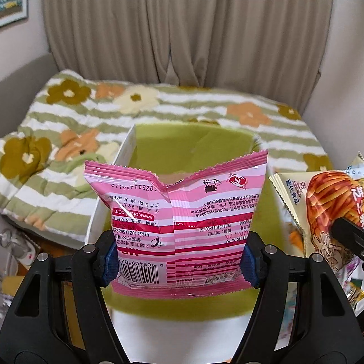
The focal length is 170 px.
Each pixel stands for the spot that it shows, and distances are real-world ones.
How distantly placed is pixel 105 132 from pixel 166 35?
0.781 metres

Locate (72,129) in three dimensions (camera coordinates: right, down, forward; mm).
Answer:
(-550, -257, 709)

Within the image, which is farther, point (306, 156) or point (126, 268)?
point (306, 156)

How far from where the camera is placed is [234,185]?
0.312 ft

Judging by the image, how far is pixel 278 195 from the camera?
0.235 meters

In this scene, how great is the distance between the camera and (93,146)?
2.245 feet

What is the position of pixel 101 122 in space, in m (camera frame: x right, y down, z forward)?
(-0.419, -0.309, 0.791)

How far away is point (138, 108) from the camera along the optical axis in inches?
34.26

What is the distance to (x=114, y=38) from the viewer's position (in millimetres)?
852

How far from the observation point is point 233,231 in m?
0.086

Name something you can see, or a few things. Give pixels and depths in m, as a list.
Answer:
- bed (49, 156): 0.601 m
- green box (195, 143): 0.347 m
- pink bag (178, 221): 0.082 m

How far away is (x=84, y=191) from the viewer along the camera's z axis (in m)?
0.548

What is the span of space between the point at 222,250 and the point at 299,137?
1072 mm

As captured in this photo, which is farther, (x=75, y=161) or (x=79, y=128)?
(x=79, y=128)

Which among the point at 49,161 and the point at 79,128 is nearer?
the point at 49,161

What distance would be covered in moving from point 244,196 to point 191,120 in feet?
2.639

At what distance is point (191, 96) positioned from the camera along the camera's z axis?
3.228ft

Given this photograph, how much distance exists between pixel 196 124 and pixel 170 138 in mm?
59
